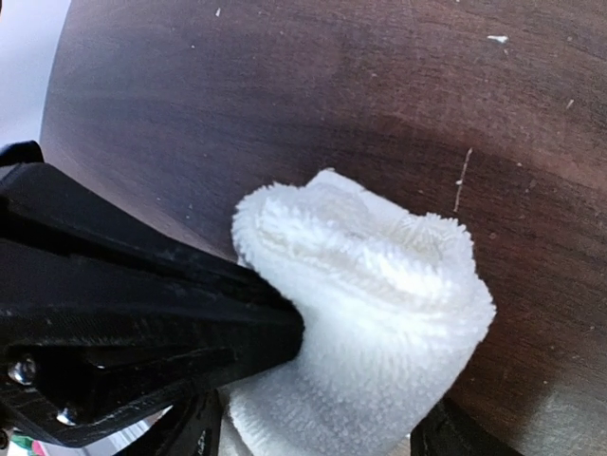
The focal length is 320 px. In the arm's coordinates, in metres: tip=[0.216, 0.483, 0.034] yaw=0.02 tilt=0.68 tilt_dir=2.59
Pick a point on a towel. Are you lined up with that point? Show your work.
Towel: pixel (424, 299)
Where the gripper would land if it went straight down: (342, 373)
Offset right in the picture ≈ 0.037 m
Offset up in the picture ≈ 0.043 m
Picture right, in the arm's axes = (cos(yaw), sin(yaw)) = (cos(0.02), sin(0.02)) = (1.000, 0.020)
Picture up, in the arm's axes = (-sin(yaw), cos(yaw)) = (-0.020, 1.000)
Move = offset right × picture right + offset up × picture up = 0.037 × (1.000, 0.020) + 0.043 × (-0.020, 1.000) = (0.036, 0.044) m
Goal = tip + move = (0.216, 0.483) + (0.036, 0.044) = (0.252, 0.527) m
Length of the move = √(0.036² + 0.044²) = 0.057 m
Lined up (within 0.02 m)? 0.057 ≥ 0.02, so no
